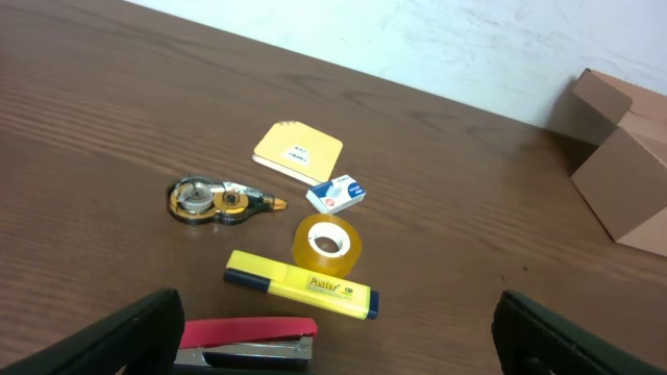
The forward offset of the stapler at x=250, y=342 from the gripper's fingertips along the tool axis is 2.9 inches.
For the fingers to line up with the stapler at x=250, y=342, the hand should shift 2.0 inches left.
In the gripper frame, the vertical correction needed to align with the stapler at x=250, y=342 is 4.1 inches down.
